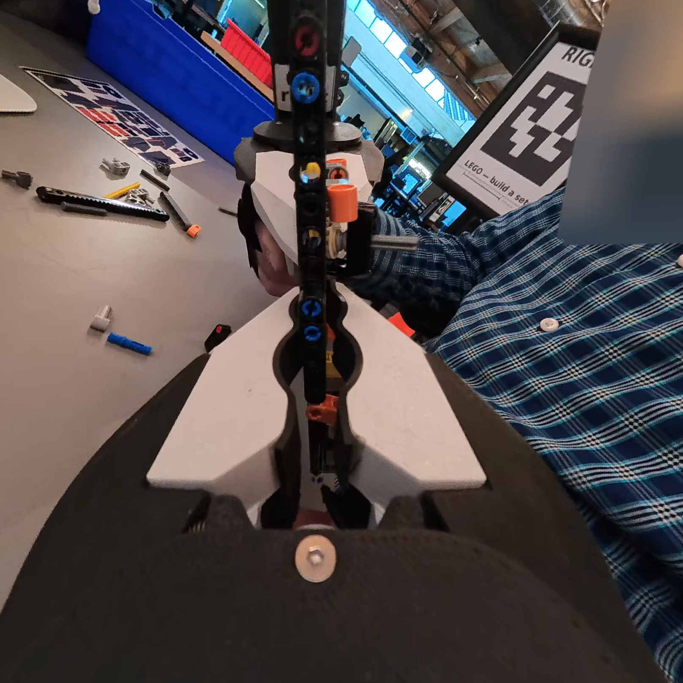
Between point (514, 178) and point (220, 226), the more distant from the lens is point (514, 178).
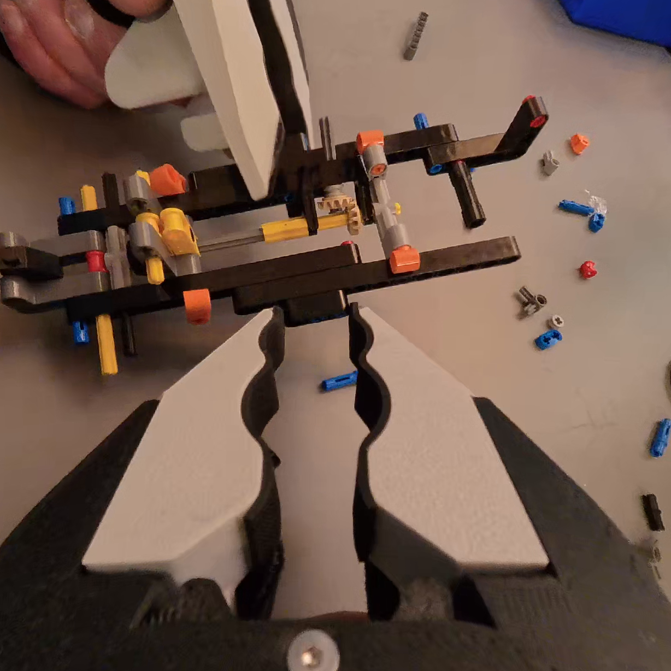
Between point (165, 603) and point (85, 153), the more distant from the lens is point (85, 153).
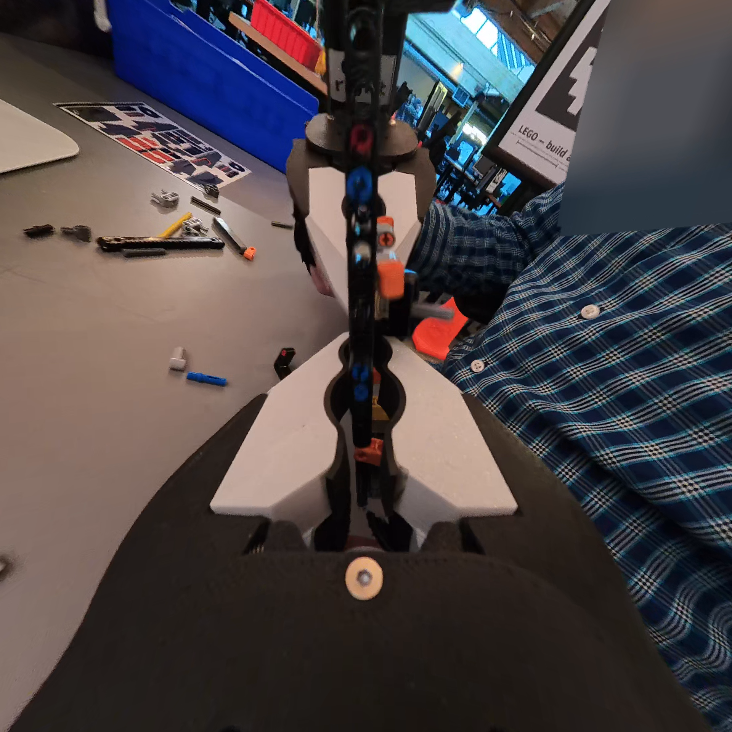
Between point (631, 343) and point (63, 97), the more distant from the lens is point (63, 97).
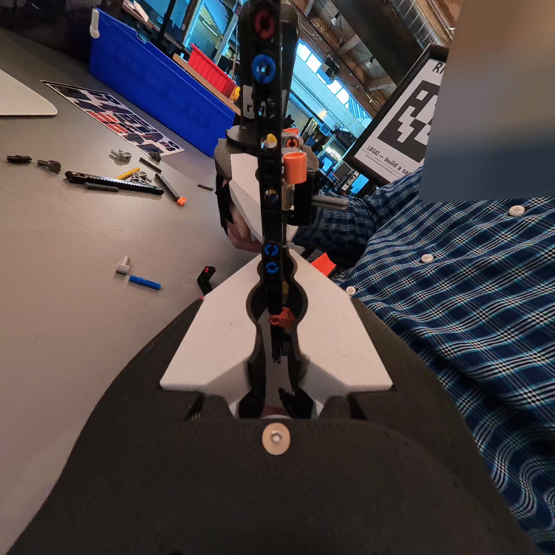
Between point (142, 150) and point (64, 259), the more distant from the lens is point (142, 150).
